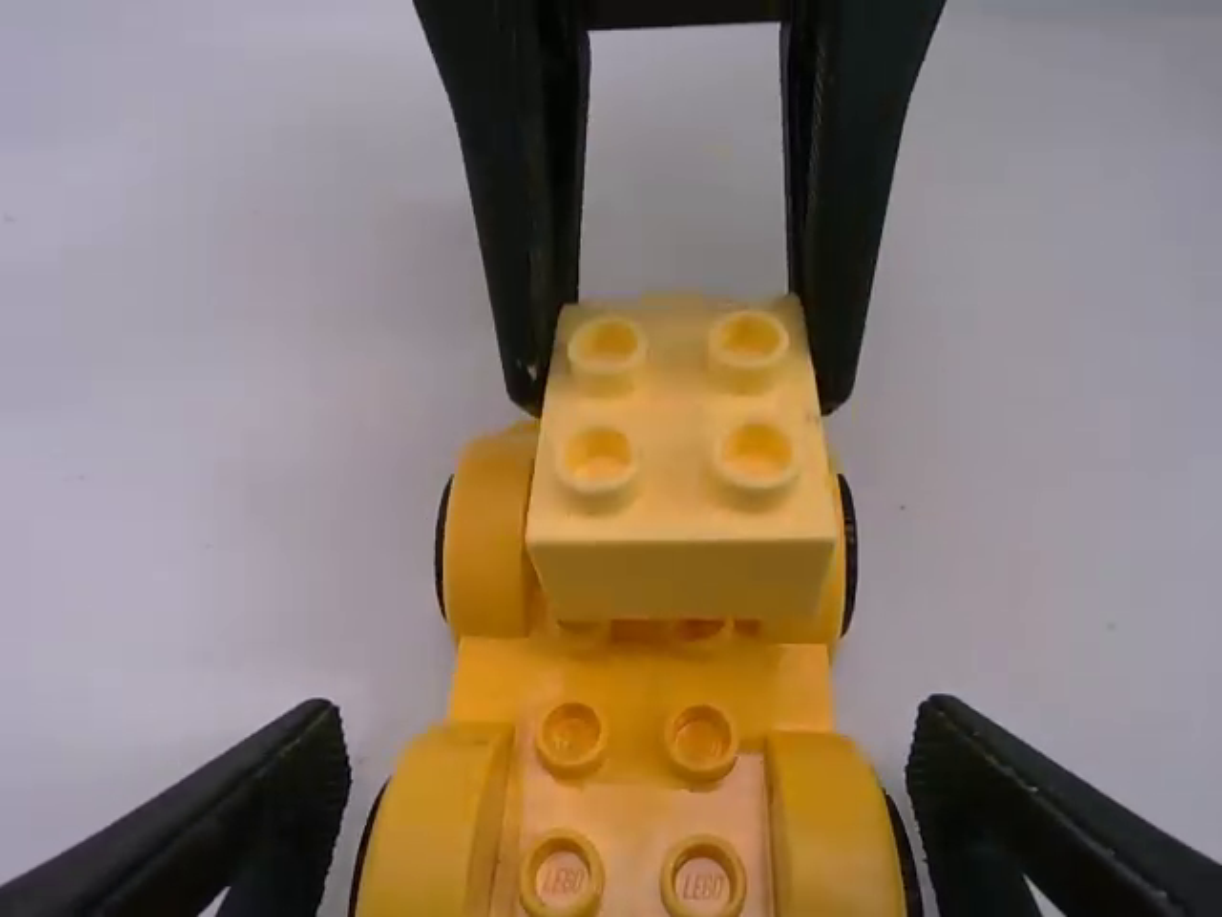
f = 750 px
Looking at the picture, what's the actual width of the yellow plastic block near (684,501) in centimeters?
roughly 3 centimeters

